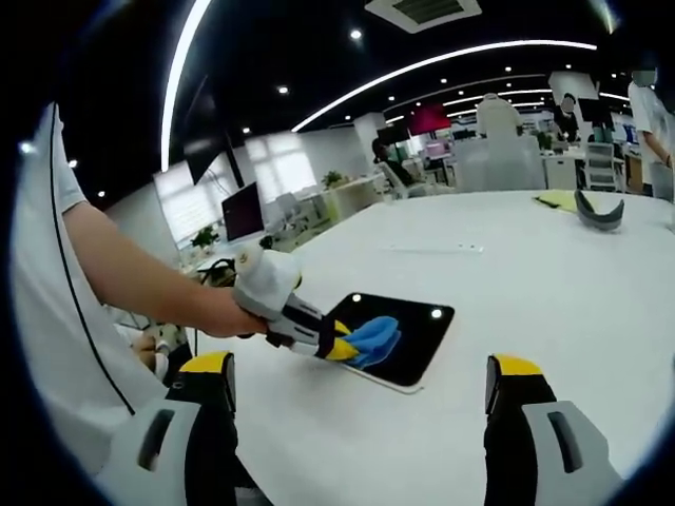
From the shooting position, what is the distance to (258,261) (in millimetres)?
211

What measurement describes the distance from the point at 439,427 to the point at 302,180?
17.679 feet

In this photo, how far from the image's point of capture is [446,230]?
61.7 centimetres

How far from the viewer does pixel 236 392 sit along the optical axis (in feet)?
0.926

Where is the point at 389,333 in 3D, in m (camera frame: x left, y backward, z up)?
(-0.053, -0.299, -0.108)

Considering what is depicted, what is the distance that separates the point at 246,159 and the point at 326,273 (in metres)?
4.648

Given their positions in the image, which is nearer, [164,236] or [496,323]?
[496,323]

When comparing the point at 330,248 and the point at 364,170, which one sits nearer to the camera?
the point at 330,248

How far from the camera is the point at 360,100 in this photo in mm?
4449

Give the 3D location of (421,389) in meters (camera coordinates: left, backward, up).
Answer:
(-0.081, -0.217, -0.154)

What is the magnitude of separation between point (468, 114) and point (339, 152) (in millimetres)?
4116

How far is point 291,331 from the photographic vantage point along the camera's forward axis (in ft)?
0.813

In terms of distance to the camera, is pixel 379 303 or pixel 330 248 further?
pixel 330 248

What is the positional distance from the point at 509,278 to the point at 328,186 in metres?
4.318

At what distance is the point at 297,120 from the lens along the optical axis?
4.443 metres

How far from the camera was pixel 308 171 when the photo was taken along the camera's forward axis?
16.675ft

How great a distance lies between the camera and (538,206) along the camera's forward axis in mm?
545

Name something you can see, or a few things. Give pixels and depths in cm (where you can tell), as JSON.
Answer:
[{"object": "dark rectangular mirror", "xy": [406, 326]}, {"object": "blue cloth", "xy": [369, 339], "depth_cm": 29.1}]
